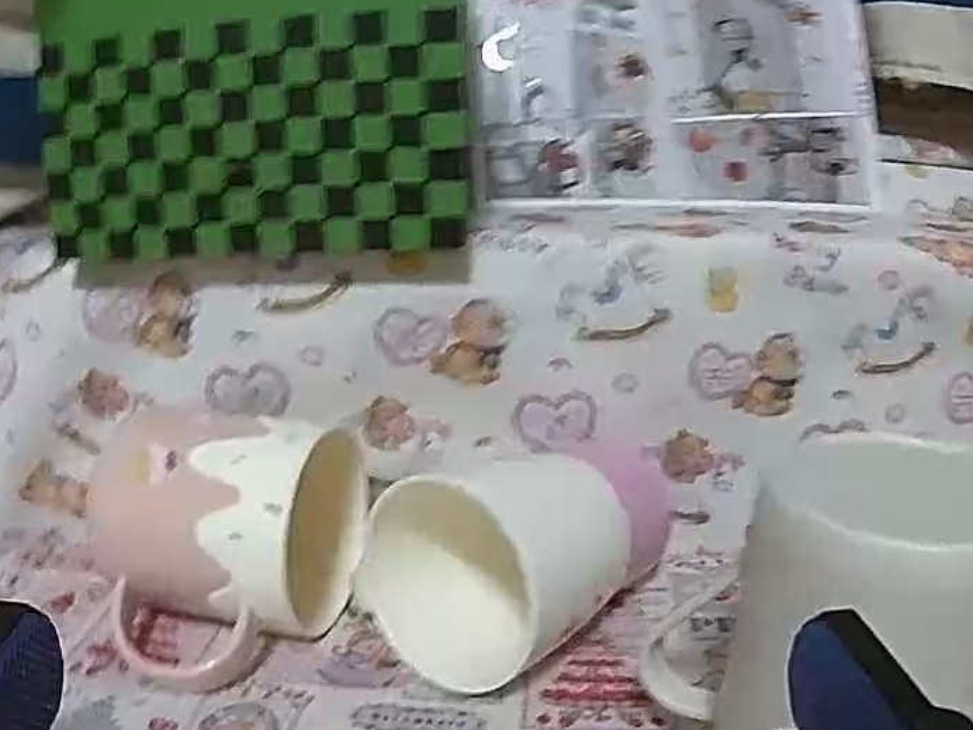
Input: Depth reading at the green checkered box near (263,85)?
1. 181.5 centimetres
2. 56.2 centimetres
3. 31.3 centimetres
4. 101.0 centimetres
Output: 3
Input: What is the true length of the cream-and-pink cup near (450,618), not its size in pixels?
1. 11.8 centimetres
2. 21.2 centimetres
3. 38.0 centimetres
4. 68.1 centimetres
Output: 1
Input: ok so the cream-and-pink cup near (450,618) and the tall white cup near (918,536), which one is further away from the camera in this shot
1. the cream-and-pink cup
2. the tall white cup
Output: 1
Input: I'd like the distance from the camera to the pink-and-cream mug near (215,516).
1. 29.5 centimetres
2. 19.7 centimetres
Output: 1
